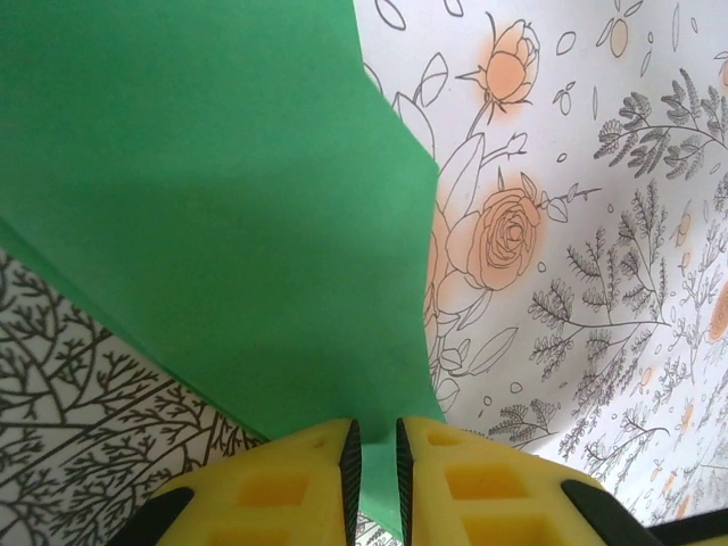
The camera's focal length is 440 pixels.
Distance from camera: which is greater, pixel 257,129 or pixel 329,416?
pixel 329,416
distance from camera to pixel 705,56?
15.4 centimeters
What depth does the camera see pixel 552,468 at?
6.7 centimeters
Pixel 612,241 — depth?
14.6 centimeters
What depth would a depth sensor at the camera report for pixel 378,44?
7.6 centimeters
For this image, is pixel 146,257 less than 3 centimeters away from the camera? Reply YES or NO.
NO
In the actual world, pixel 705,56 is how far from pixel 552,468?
16.5 centimeters
